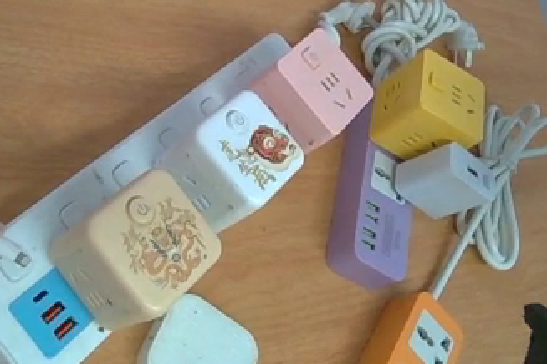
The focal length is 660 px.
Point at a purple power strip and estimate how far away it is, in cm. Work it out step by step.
Pixel: (372, 216)
Edge pixels: (337, 192), (403, 199)
Size in the image = sqrt((403 - 337)^2 + (199 - 192)^2) = 66 px
True size: about 5.0 cm
Depth = focal length * true size / size in the image = 660 * 5.0 / 66 = 50.0 cm
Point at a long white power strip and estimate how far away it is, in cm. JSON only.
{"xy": [34, 349], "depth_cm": 31.7}
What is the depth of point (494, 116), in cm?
62.5
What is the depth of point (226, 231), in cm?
43.8
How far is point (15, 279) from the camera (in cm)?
32.5
